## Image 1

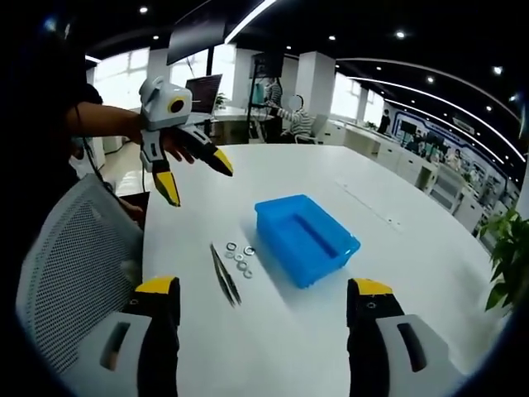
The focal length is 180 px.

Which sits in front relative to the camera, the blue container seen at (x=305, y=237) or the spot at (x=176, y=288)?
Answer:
That would be the spot at (x=176, y=288).
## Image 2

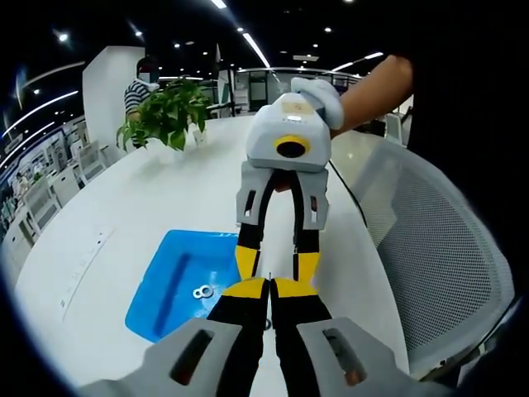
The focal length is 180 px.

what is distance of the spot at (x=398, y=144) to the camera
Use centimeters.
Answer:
Roughly 28.7 cm.
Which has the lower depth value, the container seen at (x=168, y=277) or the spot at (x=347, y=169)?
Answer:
The container seen at (x=168, y=277) is the nearer one.
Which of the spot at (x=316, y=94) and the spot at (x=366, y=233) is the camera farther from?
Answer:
the spot at (x=366, y=233)
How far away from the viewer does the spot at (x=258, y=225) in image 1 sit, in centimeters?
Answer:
Estimated at 32.0 cm.
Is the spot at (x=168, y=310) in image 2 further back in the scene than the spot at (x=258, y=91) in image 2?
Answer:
No.
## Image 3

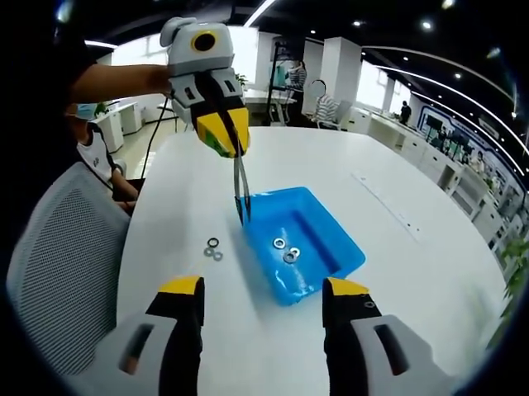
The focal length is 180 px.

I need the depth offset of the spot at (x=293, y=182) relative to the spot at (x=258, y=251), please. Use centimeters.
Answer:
Looks like 17.1 cm.
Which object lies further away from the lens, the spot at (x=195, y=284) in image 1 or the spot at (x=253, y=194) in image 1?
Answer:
The spot at (x=253, y=194) in image 1.
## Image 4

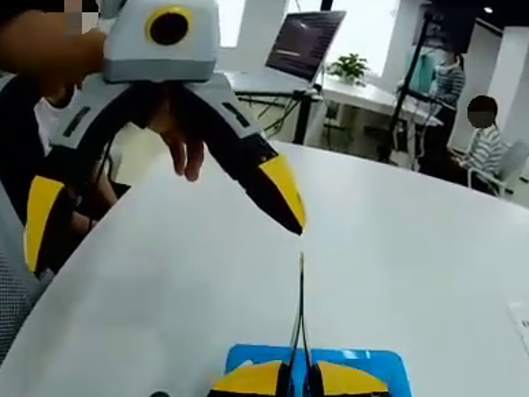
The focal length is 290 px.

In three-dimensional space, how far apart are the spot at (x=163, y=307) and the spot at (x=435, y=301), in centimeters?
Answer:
Approximately 30.3 cm.
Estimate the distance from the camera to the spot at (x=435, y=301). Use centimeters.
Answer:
Roughly 28.4 cm.
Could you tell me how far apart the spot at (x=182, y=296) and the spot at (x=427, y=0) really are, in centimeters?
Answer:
Roughly 463.0 cm in a straight line.
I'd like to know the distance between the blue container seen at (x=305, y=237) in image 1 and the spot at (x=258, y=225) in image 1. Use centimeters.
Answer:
Roughly 9.3 cm in a straight line.
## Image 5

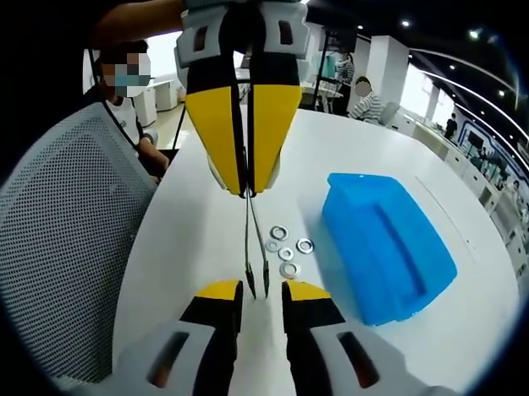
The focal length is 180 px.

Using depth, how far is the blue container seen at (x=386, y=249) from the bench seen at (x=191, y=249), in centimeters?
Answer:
roughly 22.2 cm
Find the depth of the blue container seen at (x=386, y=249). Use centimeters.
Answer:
Roughly 17.5 cm.
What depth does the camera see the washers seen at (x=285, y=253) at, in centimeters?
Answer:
I'd say 17.1 cm.
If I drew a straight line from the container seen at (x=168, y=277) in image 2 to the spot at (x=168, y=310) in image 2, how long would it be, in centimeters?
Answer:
It comes to 5.2 cm.
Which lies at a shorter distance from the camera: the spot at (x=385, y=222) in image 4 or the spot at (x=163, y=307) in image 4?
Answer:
The spot at (x=163, y=307) in image 4 is nearer.
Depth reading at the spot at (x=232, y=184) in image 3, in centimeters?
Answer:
Approximately 37.9 cm.
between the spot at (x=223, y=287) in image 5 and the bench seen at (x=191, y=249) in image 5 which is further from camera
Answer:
The bench seen at (x=191, y=249) in image 5 is the farther one.
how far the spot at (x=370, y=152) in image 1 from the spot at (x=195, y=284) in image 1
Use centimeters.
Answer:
It's about 370.7 cm.
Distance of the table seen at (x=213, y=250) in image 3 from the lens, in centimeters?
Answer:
I'd say 24.6 cm.
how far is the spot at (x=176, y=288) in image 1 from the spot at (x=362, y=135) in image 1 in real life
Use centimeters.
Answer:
Around 331.9 cm.
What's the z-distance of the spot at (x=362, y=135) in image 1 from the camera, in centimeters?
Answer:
About 260.6 cm.
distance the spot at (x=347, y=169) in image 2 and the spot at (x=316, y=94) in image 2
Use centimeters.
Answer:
That's roughly 257.9 cm.
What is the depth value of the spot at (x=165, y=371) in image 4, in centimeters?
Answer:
I'd say 19.0 cm.
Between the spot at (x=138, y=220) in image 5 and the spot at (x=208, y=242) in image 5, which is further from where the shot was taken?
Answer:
the spot at (x=138, y=220) in image 5
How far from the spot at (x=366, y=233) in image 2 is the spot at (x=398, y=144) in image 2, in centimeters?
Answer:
Just about 20.6 cm.
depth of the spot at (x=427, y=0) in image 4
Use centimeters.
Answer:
Roughly 293.6 cm from the viewpoint.
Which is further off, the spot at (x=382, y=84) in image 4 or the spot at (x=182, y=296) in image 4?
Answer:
The more distant is the spot at (x=382, y=84) in image 4.
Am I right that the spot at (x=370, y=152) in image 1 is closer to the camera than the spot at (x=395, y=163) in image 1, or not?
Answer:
No.
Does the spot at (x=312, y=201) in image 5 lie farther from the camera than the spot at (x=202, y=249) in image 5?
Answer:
Yes.
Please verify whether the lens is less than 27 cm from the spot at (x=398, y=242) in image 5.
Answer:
Yes.
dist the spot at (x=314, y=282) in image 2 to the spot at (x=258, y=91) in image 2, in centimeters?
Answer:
Best guess: 640.6 cm.
